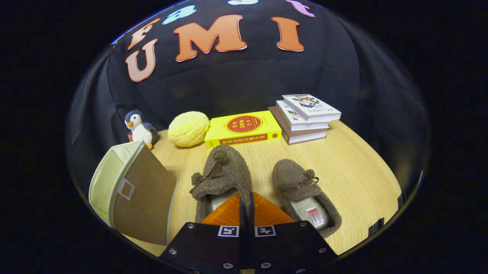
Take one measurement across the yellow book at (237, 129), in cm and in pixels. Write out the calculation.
True span ≈ 25.7 cm
Endpoints: (206, 133), (278, 124)
Span in the image = √((278 − 206)² + (133 − 124)²) = 73 px
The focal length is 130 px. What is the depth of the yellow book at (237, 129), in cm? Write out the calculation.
Depth = focal length × true span ÷ span in the image = 130 × 25.7 ÷ 73 = 45.8 cm
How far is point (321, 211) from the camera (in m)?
0.141
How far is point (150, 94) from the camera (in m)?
0.537
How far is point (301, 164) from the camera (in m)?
0.313
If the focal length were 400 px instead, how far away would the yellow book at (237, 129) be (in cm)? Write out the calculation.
Depth = focal length × true span ÷ span in the image = 400 × 25.7 ÷ 73 = 140.8 cm
